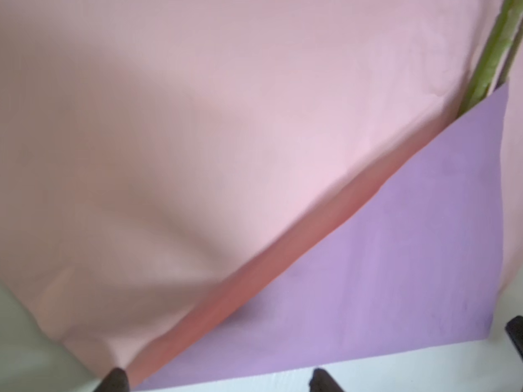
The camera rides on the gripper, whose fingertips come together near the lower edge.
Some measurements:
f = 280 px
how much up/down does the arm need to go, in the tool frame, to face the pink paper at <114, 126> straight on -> Jog 3.0 inches up.
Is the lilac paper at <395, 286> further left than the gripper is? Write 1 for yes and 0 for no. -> 0
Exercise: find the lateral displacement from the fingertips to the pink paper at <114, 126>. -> Something like 1.2 inches left.
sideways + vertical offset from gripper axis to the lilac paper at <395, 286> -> It's 4.4 inches right and 0.9 inches down.
